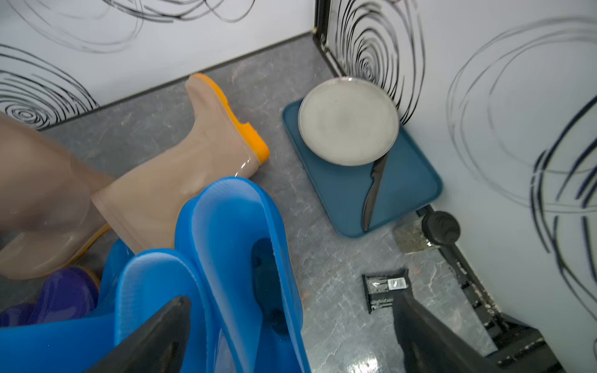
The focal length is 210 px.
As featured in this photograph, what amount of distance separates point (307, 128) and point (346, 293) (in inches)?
11.83

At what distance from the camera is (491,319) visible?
0.345 m

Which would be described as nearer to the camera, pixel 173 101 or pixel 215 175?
pixel 215 175

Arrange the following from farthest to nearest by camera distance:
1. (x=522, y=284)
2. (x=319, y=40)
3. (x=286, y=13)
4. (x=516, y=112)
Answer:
(x=319, y=40)
(x=286, y=13)
(x=522, y=284)
(x=516, y=112)

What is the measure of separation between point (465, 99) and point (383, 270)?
0.272 metres

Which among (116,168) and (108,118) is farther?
(108,118)

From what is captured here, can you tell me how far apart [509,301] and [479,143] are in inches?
9.63

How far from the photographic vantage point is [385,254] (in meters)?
0.364

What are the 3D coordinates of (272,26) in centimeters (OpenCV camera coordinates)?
(-5.2, -38.5, 54.1)

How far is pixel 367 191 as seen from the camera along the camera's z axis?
1.325ft

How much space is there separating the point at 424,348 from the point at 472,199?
14.12 inches

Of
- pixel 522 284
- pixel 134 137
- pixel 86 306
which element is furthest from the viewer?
pixel 134 137

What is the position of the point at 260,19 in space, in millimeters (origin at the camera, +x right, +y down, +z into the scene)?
(-78, -386, 519)

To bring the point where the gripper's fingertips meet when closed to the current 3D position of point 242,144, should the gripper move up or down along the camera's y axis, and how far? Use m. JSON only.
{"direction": "up", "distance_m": 0.123}

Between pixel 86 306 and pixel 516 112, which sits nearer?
pixel 516 112

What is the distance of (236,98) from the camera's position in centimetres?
50.1

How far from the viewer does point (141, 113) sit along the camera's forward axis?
50.2 cm

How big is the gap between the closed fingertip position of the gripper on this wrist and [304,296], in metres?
0.281

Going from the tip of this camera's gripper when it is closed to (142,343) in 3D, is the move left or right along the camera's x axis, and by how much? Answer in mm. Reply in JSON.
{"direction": "left", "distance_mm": 48}

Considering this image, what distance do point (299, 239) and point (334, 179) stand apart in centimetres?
13.0

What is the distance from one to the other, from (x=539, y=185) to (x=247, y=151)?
403mm

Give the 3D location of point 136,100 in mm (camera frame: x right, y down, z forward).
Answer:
(-388, -197, 518)

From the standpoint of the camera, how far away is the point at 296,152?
0.444 metres

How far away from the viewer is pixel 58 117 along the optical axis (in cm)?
53.0

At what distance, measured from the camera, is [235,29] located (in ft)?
1.694

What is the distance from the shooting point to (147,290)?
0.110 meters

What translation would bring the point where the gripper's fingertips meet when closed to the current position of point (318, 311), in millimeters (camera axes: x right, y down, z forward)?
(42, 140, 243)
